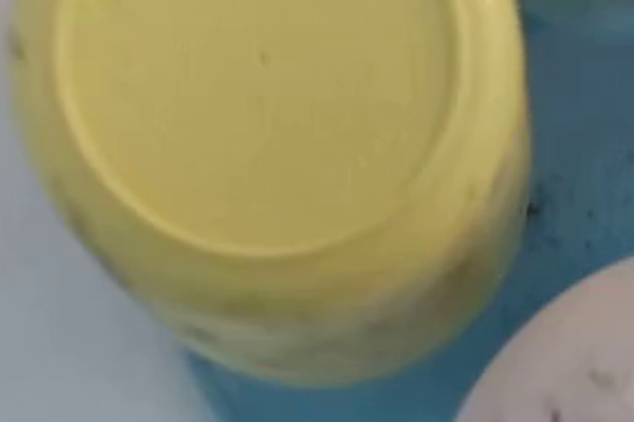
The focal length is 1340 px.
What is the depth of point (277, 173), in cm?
13.9
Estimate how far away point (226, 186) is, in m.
0.139
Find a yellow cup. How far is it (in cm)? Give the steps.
Position in the image: (271, 56)
Endpoints: (16, 97), (523, 97)
Apparent size = 523 - 16 = 507 px
True size: about 5.4 cm
Distance = focal length * true size / apparent size = 1340 * 5.4 / 507 = 14.3 cm
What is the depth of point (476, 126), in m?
0.143
